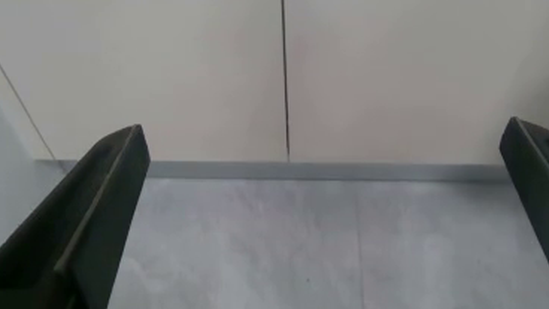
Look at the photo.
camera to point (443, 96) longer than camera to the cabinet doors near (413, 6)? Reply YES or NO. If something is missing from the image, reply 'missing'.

YES

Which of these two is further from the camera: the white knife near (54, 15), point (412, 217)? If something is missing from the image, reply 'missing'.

missing

